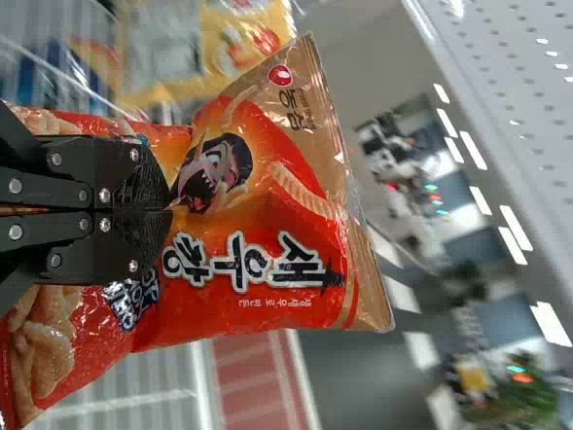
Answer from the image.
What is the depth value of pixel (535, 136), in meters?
0.308
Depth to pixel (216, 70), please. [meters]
0.465
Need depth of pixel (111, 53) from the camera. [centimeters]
51.1
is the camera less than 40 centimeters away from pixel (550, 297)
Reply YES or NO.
YES
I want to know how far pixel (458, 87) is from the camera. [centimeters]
35.0
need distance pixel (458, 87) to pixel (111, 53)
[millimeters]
436
